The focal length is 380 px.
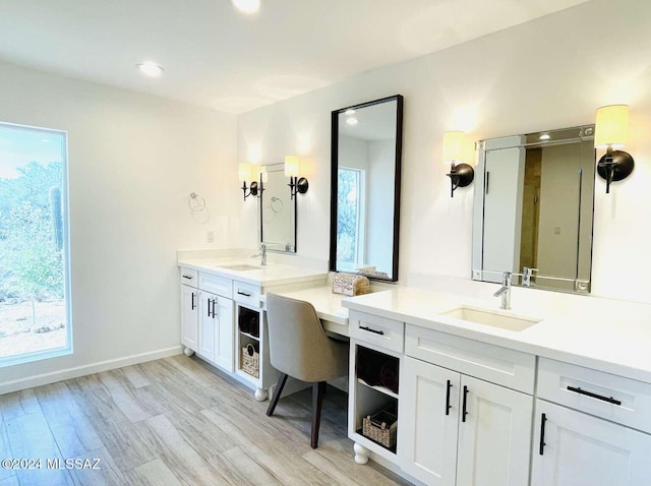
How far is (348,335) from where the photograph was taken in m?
2.10

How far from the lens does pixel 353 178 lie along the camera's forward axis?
281cm

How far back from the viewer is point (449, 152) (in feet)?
7.13

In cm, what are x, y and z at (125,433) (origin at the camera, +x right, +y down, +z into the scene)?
(-124, 118, 234)

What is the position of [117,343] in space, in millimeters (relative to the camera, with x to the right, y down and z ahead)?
(-1846, 889, 3340)

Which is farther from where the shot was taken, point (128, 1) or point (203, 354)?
point (203, 354)

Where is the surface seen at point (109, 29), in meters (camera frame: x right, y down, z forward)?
(-1.24, -1.22, 2.16)

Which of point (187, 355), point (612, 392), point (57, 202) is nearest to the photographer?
point (612, 392)

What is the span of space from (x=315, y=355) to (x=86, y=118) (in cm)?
268

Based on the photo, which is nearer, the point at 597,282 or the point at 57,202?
the point at 597,282

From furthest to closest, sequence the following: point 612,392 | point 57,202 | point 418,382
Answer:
1. point 57,202
2. point 418,382
3. point 612,392

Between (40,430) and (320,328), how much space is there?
189cm

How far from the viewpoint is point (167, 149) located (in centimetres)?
354

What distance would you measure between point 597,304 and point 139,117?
11.9 feet

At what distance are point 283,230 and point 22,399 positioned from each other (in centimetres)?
234

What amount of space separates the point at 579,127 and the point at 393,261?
1277 millimetres

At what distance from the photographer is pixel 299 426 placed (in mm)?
2455

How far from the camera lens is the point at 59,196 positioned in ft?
10.1

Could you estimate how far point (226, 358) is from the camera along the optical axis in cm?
305

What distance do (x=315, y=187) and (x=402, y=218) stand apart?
0.90 metres

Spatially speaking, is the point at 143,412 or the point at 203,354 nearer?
the point at 143,412

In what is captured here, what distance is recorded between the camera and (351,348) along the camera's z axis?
81.3 inches

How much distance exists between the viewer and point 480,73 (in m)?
2.15
